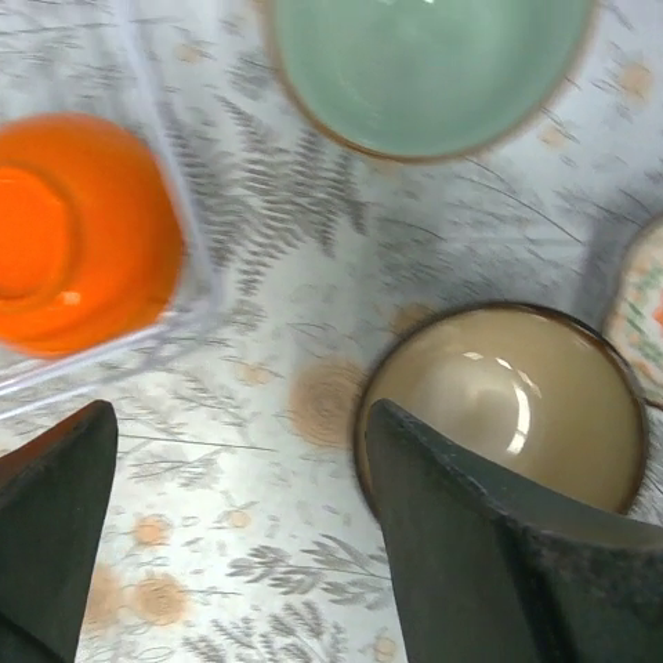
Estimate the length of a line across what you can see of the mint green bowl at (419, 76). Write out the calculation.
True span ≈ 10.3 cm
Edges: (283, 80), (562, 80)
Span in pixels = 562 - 283 = 279 px
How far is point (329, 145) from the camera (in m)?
0.29
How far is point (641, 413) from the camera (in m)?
0.22
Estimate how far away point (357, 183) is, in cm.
28.8
